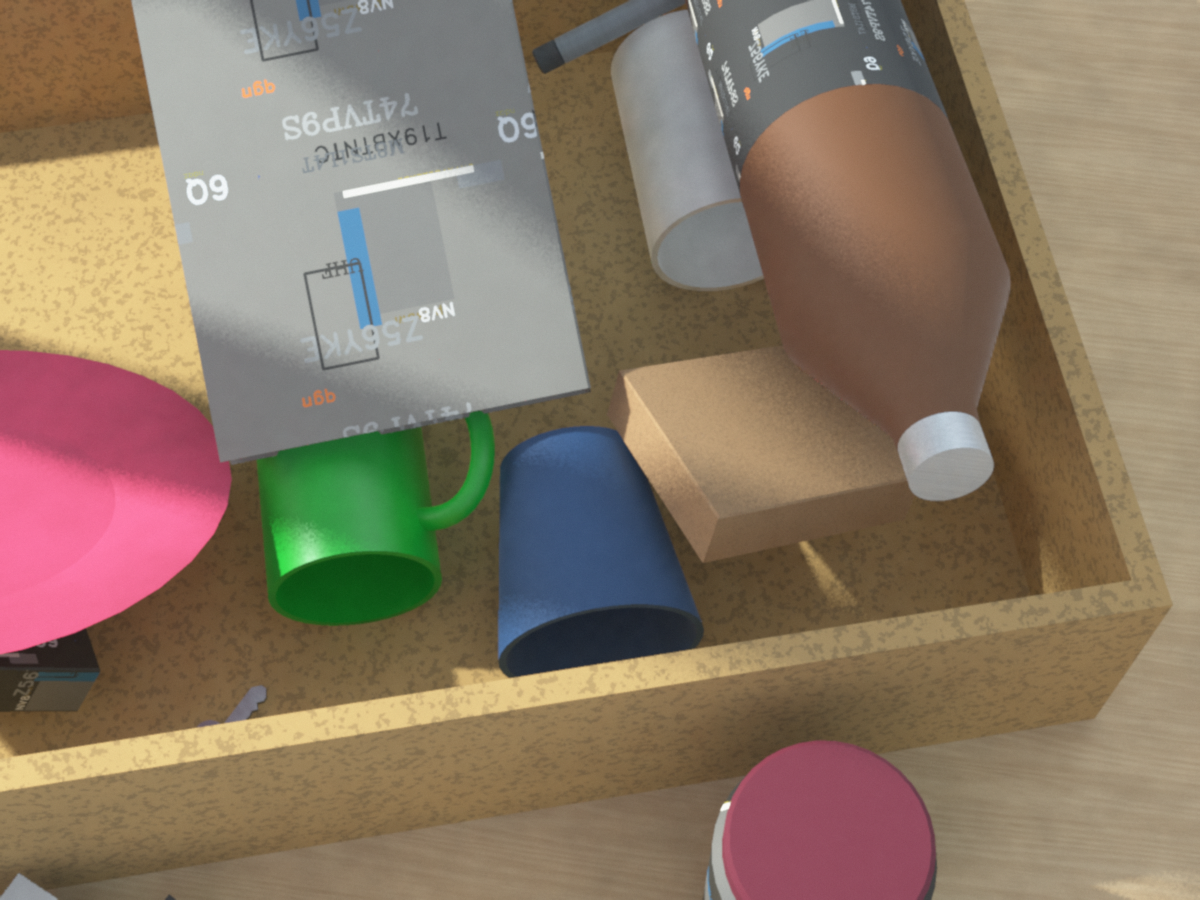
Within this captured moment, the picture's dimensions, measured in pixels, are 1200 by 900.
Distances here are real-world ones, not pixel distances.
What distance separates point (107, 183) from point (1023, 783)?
51.8 cm

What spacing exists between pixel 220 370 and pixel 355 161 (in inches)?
3.95

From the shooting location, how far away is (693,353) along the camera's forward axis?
834mm

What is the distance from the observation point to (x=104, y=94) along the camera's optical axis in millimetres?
887

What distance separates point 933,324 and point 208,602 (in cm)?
34.0

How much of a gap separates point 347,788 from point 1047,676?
27.2 centimetres

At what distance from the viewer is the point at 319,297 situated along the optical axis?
0.722m

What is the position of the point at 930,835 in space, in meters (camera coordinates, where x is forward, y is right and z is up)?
(0.623, 0.115, -0.134)

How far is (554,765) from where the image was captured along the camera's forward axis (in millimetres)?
689

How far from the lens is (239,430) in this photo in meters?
0.719

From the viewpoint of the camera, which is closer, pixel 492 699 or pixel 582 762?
pixel 492 699

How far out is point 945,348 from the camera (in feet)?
2.069

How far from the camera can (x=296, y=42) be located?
0.727 m

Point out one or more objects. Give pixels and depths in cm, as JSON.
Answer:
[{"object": "mug", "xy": [360, 517], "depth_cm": 71.7}, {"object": "bottle", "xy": [862, 219], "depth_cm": 64.4}]

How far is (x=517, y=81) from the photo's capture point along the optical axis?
0.726 metres

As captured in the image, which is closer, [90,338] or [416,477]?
[416,477]

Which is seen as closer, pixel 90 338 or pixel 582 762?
pixel 582 762

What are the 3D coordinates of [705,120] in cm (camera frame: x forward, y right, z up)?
(80.8, 4.8, 14.9)
